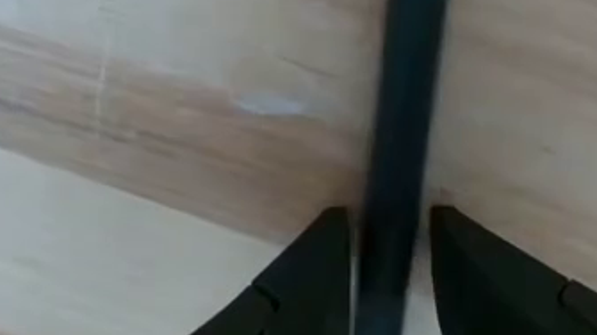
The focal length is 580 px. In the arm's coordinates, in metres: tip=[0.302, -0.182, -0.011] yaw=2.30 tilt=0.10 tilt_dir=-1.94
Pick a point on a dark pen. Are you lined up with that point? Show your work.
Dark pen: at (401, 32)
Spot straight below the gripper: (384, 228)
Offset right in the image ≈ 0.002 m
Offset up in the image ≈ 0.037 m
Image right, in the arm's axes = (cos(yaw), sin(yaw)) = (cos(2.30), sin(2.30)) = (-0.666, 0.746)
Image up, in the arm's axes = (-sin(yaw), cos(yaw)) = (-0.746, -0.666)
Move = offset right × image right + offset up × image up = 0.002 × (-0.666, 0.746) + 0.037 × (-0.746, -0.666) = (-0.029, -0.023) m
Target = tip + move = (0.302, -0.182) + (-0.029, -0.023) = (0.273, -0.205) m
Distance to move = √((-0.029)² + (-0.023)²) = 0.037 m
Lined up (within 0.02 m)? 0.037 ≥ 0.02, so no
